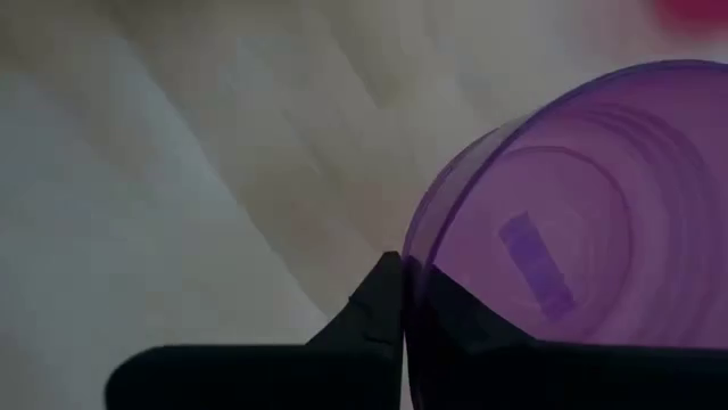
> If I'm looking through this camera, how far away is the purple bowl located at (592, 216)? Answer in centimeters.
That's 13.2 centimeters.
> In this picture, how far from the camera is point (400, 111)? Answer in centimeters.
19.8 centimeters from the camera.
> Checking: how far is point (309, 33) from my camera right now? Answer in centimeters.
About 18.5 centimeters from the camera.
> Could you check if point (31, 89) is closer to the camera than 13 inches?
Yes
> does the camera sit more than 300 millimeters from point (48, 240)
No
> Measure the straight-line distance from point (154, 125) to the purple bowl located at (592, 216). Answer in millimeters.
Approximately 196 millimeters.
